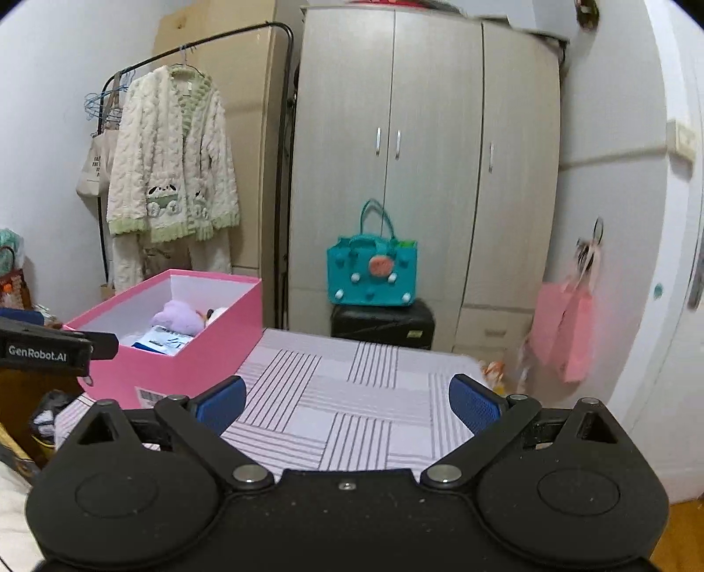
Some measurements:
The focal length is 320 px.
Query: Report the depth value at point x=272, y=416. Answer in cm.
Result: About 39 cm.
Query: Report the depth value at point x=405, y=114. Answer in cm.
Result: About 104 cm.
Query: Report the depth value at point x=353, y=306. Answer in cm.
Result: About 113 cm.
Query: Report the depth value at point x=567, y=274. Answer in cm.
Result: About 98 cm.
